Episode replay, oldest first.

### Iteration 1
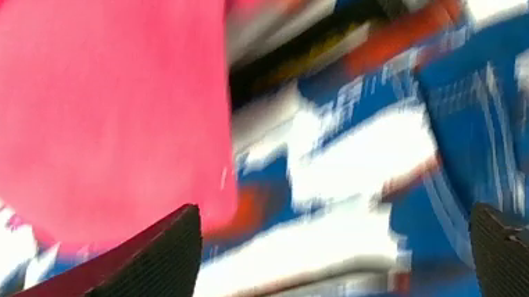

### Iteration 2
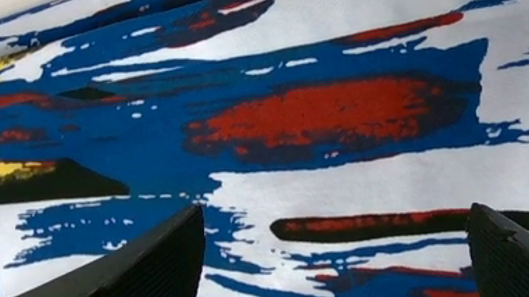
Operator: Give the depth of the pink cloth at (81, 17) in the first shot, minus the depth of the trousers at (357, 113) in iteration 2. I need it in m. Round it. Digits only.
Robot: -0.08
